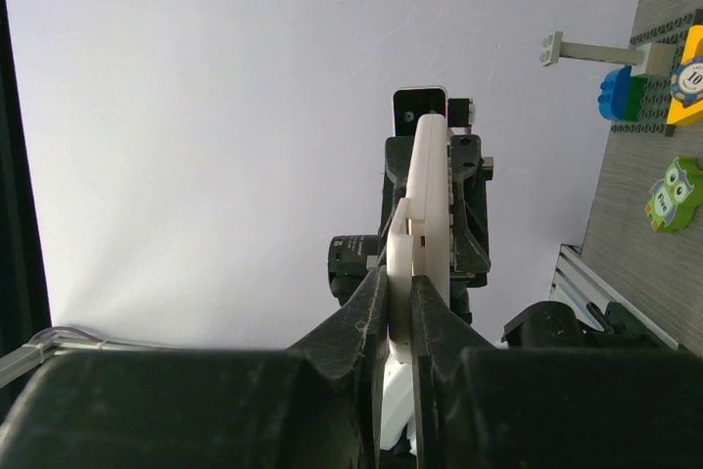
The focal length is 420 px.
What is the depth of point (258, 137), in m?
0.695
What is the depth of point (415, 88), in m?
0.319
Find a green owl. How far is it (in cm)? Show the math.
Position in the image: (680, 192)
Edges: (652, 227), (699, 168)
Size in pixels = √((699 - 652)² + (227 - 168)²) = 75 px
Physical size ≈ 7.1 cm
Depth = focal length × physical size / size in pixels = 420 × 7.1 / 75 = 39.8 cm
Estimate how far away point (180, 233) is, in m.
0.744
